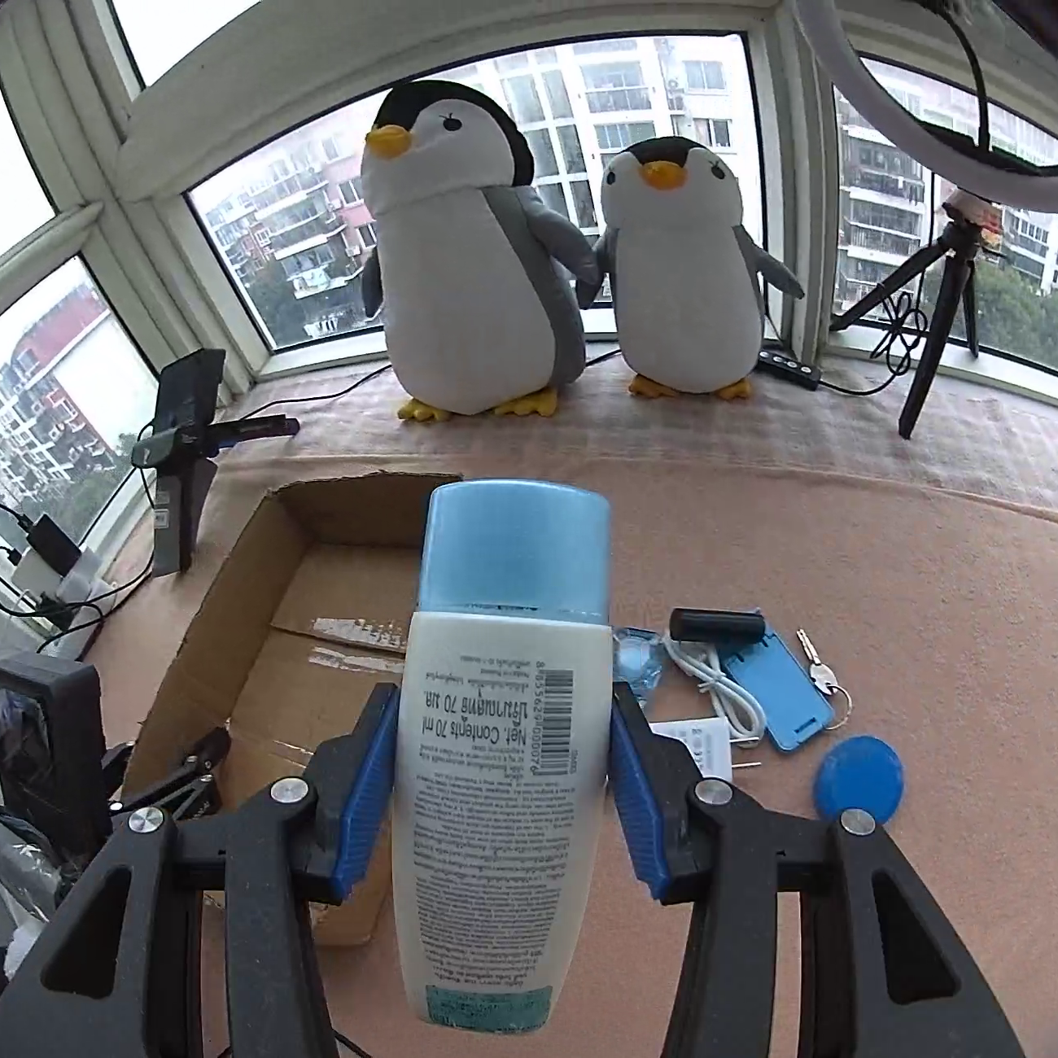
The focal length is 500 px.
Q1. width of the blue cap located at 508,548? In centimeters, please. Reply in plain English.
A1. The blue cap located at 508,548: about 2.8 cm.

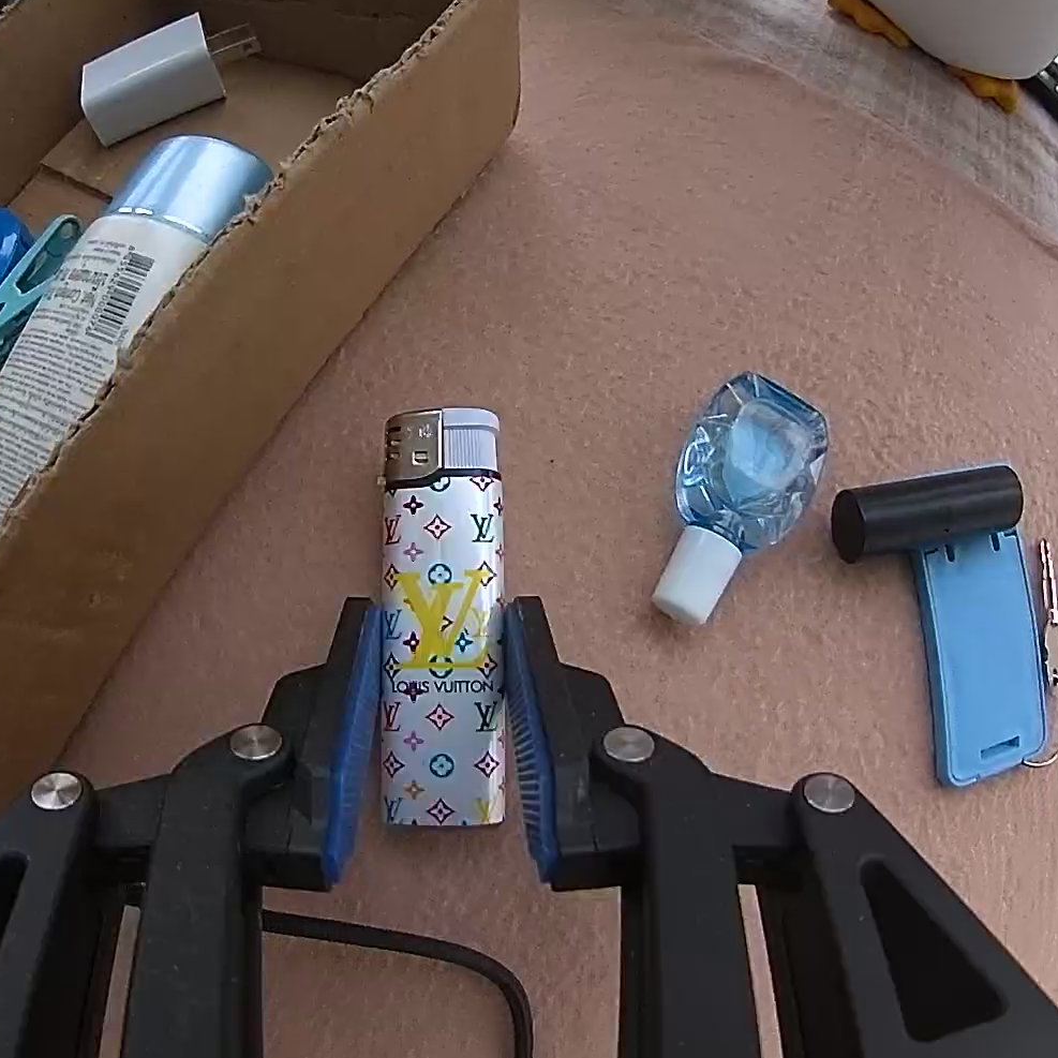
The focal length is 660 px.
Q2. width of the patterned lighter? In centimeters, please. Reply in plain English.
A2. The patterned lighter: about 2.1 cm.

